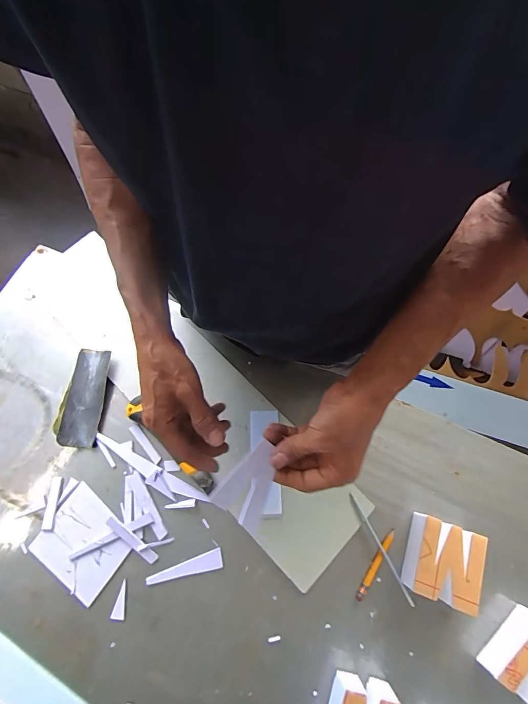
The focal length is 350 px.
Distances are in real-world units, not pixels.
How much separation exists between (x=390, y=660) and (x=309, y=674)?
0.095 meters

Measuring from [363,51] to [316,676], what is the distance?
610 mm

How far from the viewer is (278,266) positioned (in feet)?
1.104

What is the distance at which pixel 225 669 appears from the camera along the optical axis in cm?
41.0

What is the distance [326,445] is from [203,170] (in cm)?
26.5

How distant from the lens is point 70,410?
495mm

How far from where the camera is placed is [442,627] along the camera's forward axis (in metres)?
0.413

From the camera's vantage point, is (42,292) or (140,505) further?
(42,292)

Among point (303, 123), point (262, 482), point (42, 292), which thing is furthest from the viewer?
point (42, 292)

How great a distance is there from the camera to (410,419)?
0.488 m

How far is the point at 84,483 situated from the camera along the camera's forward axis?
47.1 centimetres

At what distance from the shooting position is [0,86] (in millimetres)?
1376

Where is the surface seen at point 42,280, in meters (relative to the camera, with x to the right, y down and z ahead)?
(-0.364, -0.118, 0.580)

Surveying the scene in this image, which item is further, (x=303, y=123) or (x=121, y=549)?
(x=121, y=549)

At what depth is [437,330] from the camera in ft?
1.065

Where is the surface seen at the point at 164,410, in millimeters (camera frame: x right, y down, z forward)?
(-98, 58, 346)

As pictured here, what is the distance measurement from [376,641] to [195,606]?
218 mm

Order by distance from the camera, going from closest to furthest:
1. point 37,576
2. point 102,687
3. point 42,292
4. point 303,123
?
1. point 303,123
2. point 102,687
3. point 37,576
4. point 42,292

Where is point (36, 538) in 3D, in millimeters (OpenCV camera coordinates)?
(-291, 238, 451)

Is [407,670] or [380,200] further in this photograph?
[407,670]

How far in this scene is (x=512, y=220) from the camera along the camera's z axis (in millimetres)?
308

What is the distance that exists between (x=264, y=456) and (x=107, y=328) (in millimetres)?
329

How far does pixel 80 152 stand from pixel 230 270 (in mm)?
202
